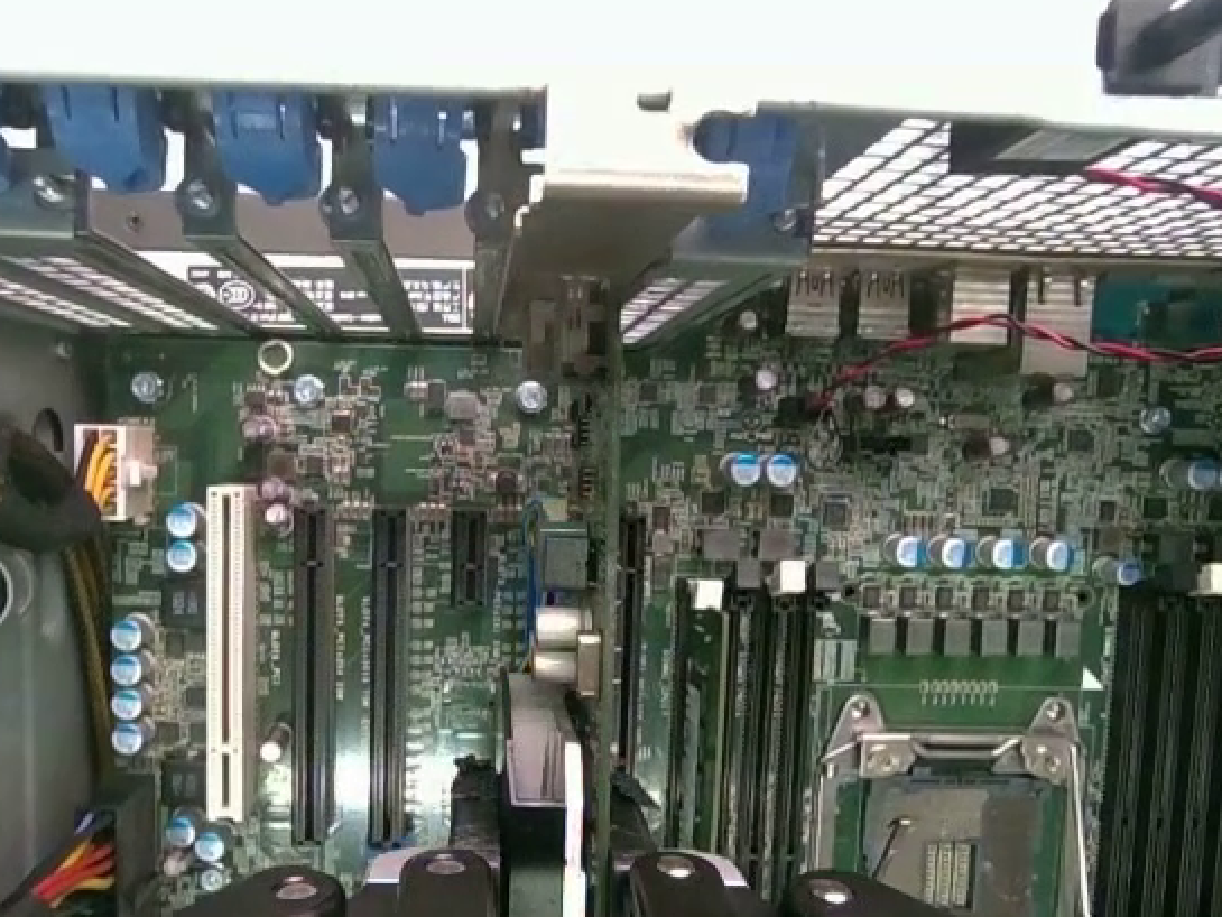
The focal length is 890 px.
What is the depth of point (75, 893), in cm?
20.4
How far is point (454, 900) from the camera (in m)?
0.099
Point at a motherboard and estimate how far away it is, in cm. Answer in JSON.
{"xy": [880, 568], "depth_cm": 23.8}
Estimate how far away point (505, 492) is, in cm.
23.2
